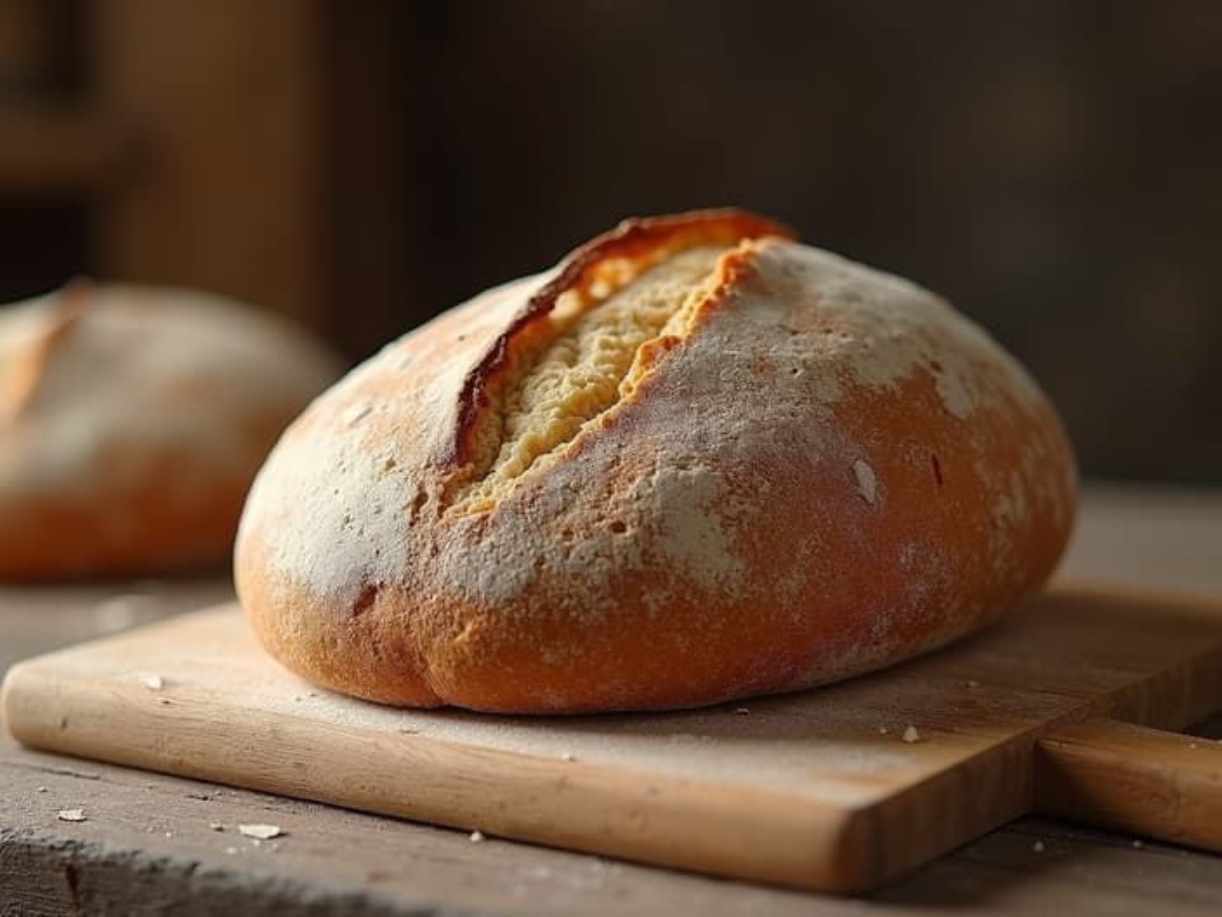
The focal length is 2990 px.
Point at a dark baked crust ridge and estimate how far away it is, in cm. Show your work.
Position in the image: (578, 275)
Opposite edges: (446, 459), (735, 209)
Size in the image = sqrt((735 - 446)**2 + (459 - 209)**2) = 382 px
Physical size ~ 11.2 cm
Depth = focal length * physical size / size in the image = 2990 * 11.2 / 382 = 87.7 cm
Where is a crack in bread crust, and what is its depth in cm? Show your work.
Position in the image: (582, 348)
Opposite edges: (446, 511), (724, 212)
Size in the image = sqrt((724 - 446)**2 + (511 - 212)**2) = 408 px
Physical size ~ 11.5 cm
Depth = focal length * physical size / size in the image = 2990 * 11.5 / 408 = 84.3 cm
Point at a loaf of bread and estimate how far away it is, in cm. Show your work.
Position in the image: (653, 481)
Opposite edges: (236, 551), (1056, 426)
Size in the image = sqrt((1056 - 236)**2 + (551 - 426)**2) = 829 px
Physical size ~ 22.3 cm
Depth = focal length * physical size / size in the image = 2990 * 22.3 / 829 = 80.4 cm
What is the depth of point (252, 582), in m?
0.837
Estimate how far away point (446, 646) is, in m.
0.775
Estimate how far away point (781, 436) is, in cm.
79.5
